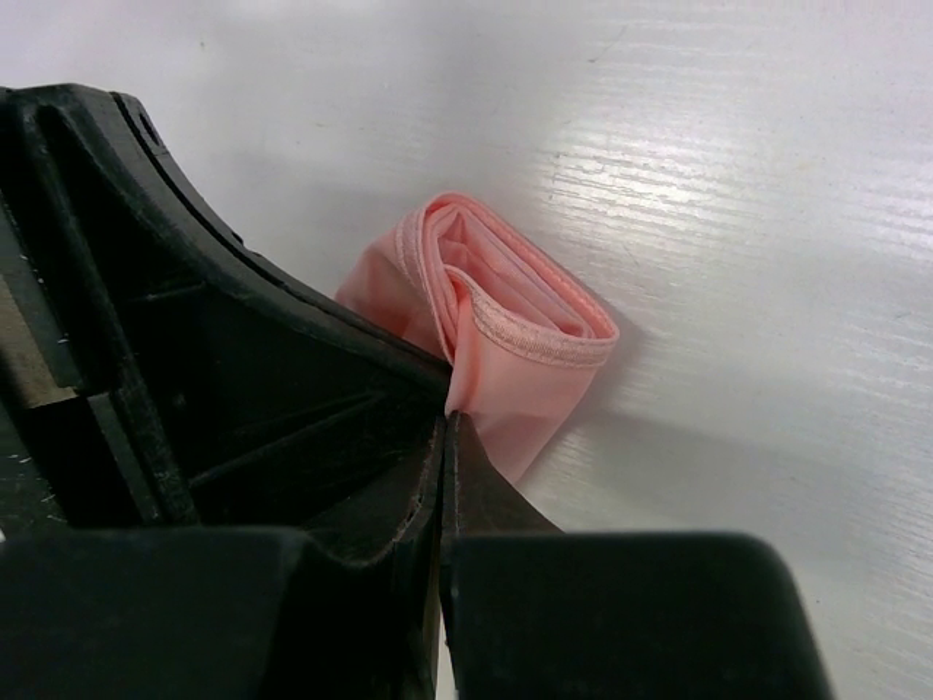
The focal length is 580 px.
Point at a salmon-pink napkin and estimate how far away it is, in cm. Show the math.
Position in the image: (455, 283)
Edge pixels: (396, 227), (571, 411)
Size in pixels = sqrt((571 - 396)^2 + (411 - 227)^2) = 254 px
True size: about 7.0 cm
Depth = focal length * true size / size in pixels = 580 * 7.0 / 254 = 16.0 cm
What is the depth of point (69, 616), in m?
0.03
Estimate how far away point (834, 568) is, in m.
0.14
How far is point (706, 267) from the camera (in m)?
0.14
